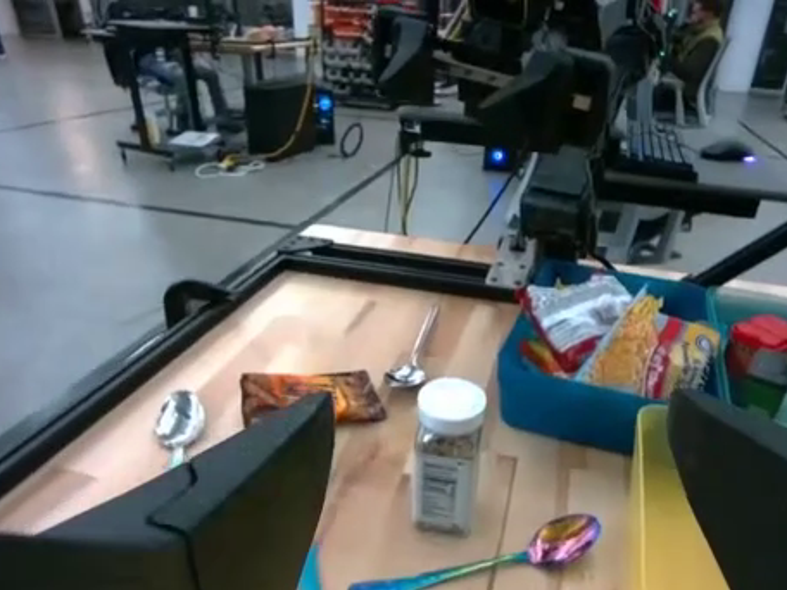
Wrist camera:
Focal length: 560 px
[request] If the camera had to face away from the blue bin at pixel (560,407), which way would it rotate, right or left?
1: right
2: left
[reply] 2: left
[request] Would someone who claims the blue bin at pixel (560,407) lies right of the image centre be mistaken?
1: yes
2: no
[reply] 2: no
